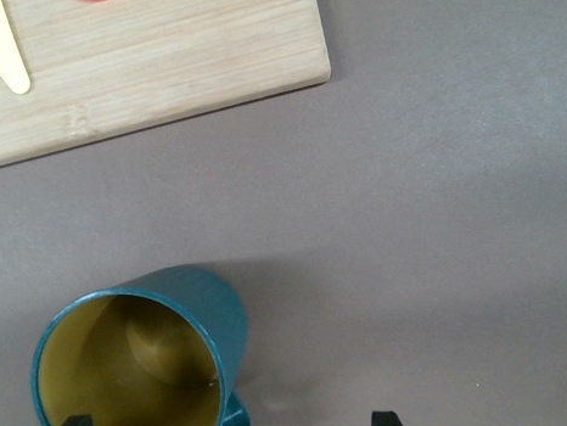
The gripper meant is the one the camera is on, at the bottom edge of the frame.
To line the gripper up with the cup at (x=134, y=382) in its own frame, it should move 0.061 m left and 0.025 m down.
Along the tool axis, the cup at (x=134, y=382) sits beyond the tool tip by 0.096 m.
